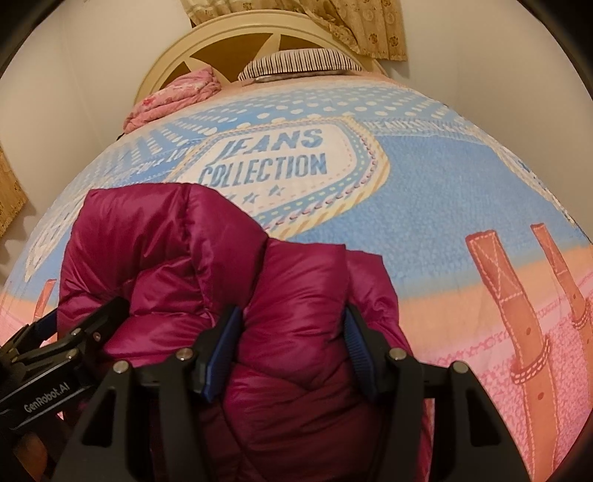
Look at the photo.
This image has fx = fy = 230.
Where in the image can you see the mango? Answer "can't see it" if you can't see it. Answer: can't see it
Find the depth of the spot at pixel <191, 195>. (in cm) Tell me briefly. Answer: Maybe 11.3 centimetres.
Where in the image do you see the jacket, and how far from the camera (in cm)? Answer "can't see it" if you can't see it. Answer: <166, 241>, 10.5 centimetres
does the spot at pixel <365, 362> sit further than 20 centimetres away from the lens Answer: no
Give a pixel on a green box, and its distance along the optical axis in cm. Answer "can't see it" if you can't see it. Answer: can't see it
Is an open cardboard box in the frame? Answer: no
